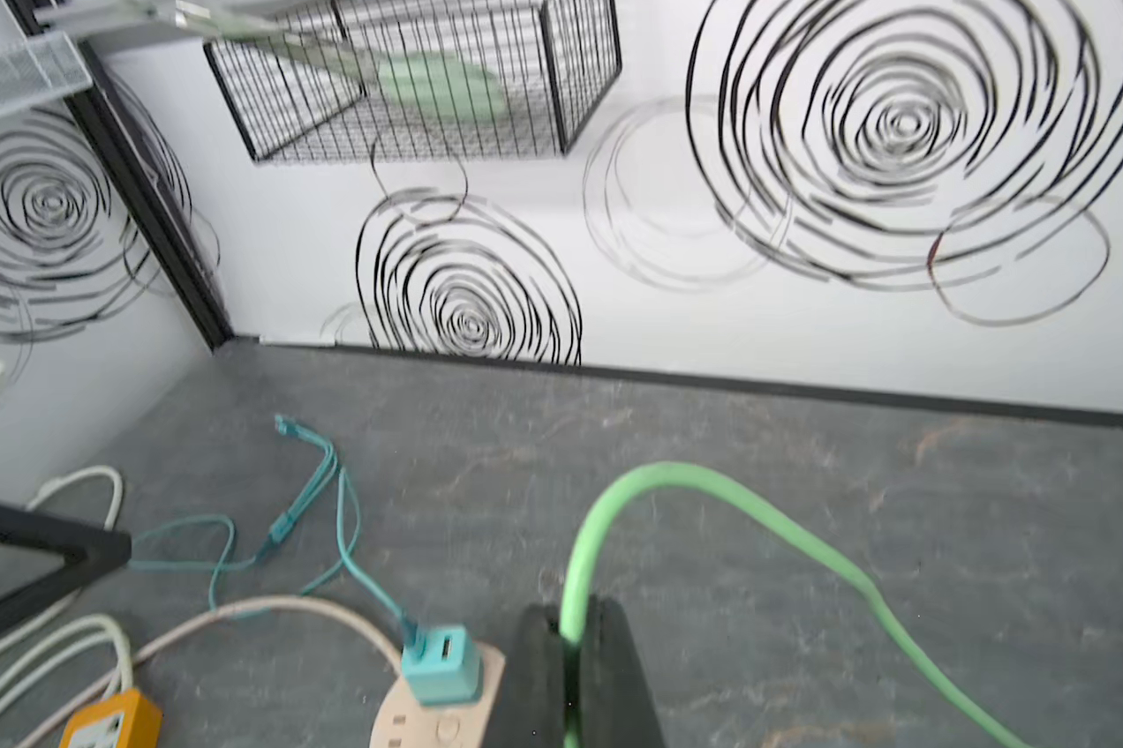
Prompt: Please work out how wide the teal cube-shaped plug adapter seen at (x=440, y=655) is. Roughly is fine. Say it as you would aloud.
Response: Forty-nine millimetres.

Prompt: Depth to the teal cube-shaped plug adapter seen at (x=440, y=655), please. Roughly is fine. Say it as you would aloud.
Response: Three hundred sixty-four millimetres.

